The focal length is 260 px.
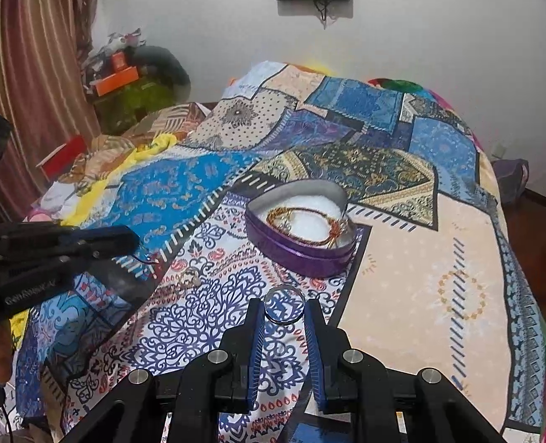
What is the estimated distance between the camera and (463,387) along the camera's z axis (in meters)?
0.115

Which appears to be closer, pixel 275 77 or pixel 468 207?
pixel 468 207

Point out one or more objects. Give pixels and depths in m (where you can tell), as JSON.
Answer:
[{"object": "silver ring", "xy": [284, 306]}, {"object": "patchwork bedspread", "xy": [414, 281], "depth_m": 0.199}]

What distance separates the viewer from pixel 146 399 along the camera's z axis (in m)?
0.053

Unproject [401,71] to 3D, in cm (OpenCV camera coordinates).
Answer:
(69.7, -85.2, 112.6)

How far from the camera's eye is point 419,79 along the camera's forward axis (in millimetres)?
1109

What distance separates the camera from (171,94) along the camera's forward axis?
1.609 m

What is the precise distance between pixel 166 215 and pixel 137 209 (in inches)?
1.63

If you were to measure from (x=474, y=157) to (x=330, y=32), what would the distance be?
1.087 metres

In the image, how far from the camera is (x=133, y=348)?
0.167 m

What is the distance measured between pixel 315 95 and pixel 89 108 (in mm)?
1637

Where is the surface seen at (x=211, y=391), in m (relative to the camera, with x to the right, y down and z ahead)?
(-0.018, 0.048, 0.061)

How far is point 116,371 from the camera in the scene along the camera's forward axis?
0.144m

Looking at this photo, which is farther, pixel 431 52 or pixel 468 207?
pixel 431 52

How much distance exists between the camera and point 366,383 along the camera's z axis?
6.0cm

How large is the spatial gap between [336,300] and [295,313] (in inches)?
1.36

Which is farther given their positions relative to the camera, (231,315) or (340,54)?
(340,54)

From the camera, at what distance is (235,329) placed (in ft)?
0.302
